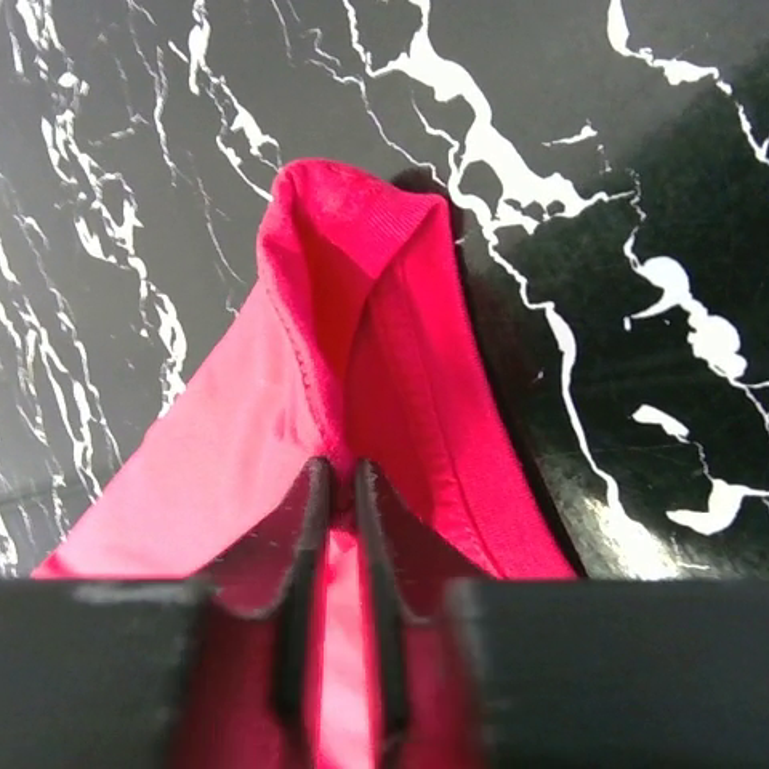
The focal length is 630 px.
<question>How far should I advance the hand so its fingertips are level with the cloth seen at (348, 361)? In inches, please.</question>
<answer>It's 1.1 inches.</answer>
